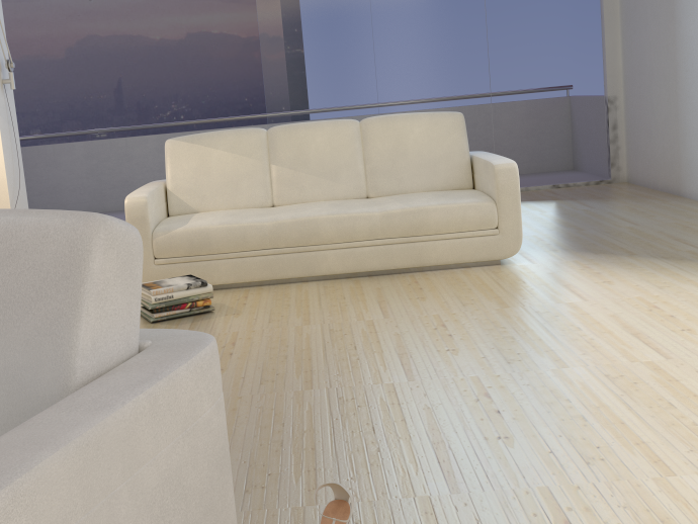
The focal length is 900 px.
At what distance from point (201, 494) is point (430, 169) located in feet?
13.2

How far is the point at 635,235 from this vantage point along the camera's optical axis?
18.3 ft

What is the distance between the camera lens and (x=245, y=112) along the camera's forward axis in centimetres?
1425

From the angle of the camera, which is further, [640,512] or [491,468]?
[491,468]

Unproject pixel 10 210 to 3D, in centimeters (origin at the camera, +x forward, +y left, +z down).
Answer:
(162, 63, -9)

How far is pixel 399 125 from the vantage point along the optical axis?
5.48m

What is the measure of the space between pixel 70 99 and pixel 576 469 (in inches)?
438

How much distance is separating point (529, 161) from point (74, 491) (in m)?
7.25

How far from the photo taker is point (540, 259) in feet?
16.7

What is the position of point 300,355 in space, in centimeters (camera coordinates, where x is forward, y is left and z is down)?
(359, 19, 37)

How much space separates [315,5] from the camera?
25.4 feet

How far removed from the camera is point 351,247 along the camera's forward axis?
4.95 m

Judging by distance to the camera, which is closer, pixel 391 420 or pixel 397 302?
pixel 391 420

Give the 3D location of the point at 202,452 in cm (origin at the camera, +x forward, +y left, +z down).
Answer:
(161, 26, 34)

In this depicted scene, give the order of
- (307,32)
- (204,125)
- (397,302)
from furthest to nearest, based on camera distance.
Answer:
(204,125) → (307,32) → (397,302)

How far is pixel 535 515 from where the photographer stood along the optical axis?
7.09 ft

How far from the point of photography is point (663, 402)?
9.25 ft

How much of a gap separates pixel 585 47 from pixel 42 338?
722cm

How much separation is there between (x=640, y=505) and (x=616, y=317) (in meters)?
1.71

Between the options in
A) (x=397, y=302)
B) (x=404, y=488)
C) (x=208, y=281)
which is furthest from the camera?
(x=208, y=281)

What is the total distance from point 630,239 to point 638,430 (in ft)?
9.95

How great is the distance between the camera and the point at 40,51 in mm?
11841

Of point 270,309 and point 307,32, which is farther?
point 307,32
